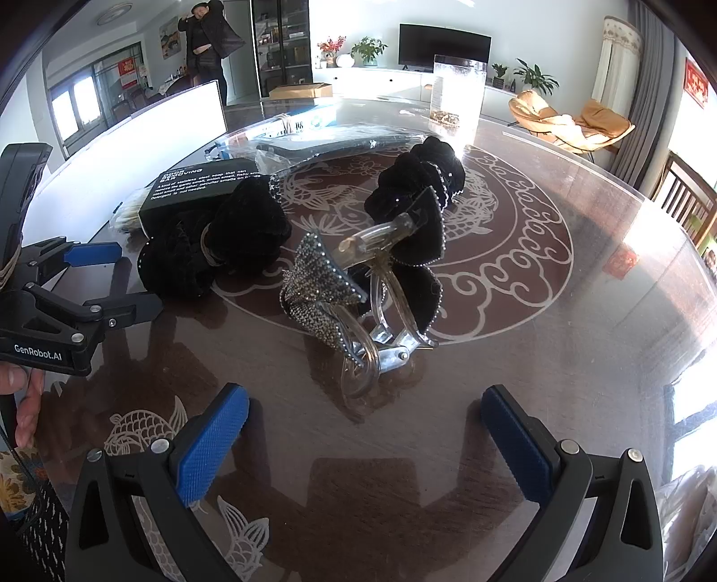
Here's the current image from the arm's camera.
Tell me how far into the scene pixel (579, 245) sits, measured from the camera. In cm, please.
19.0 centimeters.
Camera-wise, pixel (458, 84) or pixel (261, 271), which is closer?
Pixel (261, 271).
Pixel (261, 271) to pixel (521, 474), how far? In cm, please.
17.2 centimeters.
What distance separates pixel (432, 251) from the camera? In cm, please.
7.7 centimeters.
Give me the depth of pixel (521, 474). In cm, please.
6.9 centimeters.
What's the distance to pixel (469, 360) from the camera position? In cm, please.
13.0 centimeters.
Please determine how far apart pixel (458, 84) and pixel (469, 360) are. In cm, please.
41.6 centimeters.
